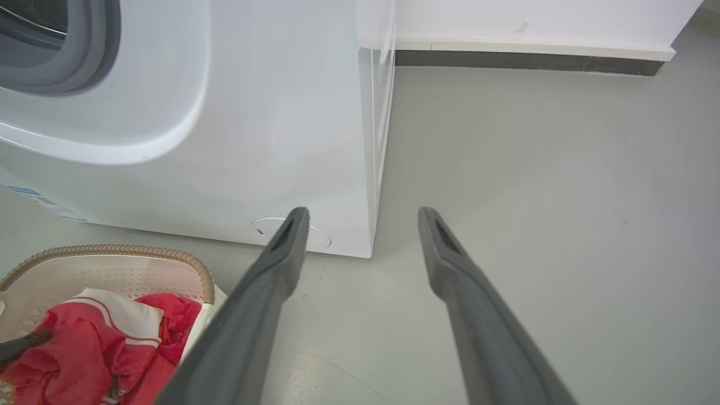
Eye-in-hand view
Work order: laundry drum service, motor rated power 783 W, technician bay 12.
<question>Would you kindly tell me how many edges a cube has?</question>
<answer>A cube has twelve edges.</answer>
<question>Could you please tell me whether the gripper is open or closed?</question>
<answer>The gripper is open.</answer>
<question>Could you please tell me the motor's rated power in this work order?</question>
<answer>783 W</answer>
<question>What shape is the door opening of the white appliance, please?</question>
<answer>Round</answer>
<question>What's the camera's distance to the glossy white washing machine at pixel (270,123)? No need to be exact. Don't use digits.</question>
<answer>Twenty-two centimetres</answer>
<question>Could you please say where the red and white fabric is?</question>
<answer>In the basket</answer>
